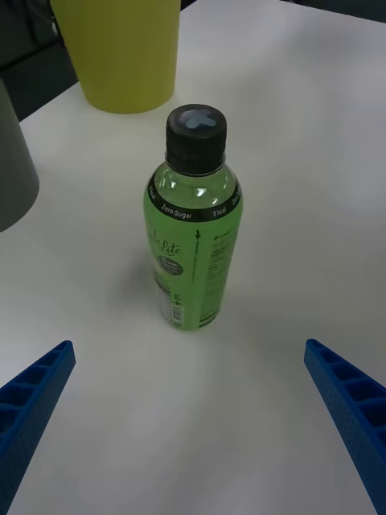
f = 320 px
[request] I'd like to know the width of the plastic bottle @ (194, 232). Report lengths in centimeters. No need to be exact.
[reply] 6 cm
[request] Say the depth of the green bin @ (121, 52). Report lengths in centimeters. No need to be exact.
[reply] 43 cm
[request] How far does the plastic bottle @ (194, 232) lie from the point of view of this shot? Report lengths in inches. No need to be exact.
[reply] 7 in
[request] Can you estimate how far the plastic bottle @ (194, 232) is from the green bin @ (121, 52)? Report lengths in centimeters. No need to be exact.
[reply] 38 cm
